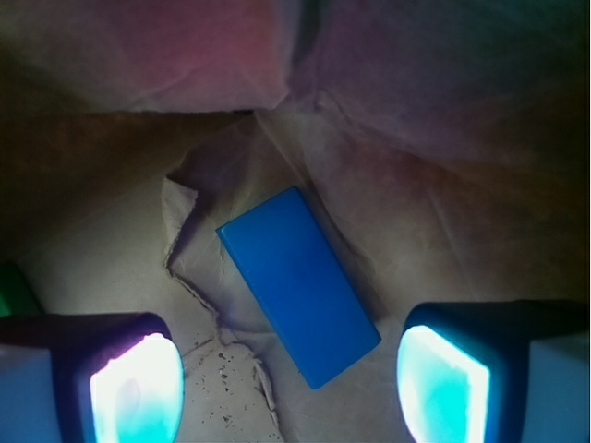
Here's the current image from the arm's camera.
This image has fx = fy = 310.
Prompt: What's the range from the camera to the bright blue rectangular block seen at column 297, row 283? (Unit: cm)
Response: I'd say 11.1 cm.

Prompt: What's the camera depth reading for the spot at column 300, row 275? (Unit: cm)
Response: I'd say 11.1 cm.

Prompt: How far is the spot at column 94, row 200 from where the picture was taken? (Unit: cm)
Response: Roughly 12.0 cm.

Prompt: How far does the bright blue rectangular block seen at column 297, row 283 sit from the spot at column 300, row 275? (Unit: cm)
Response: 0.3 cm or so.

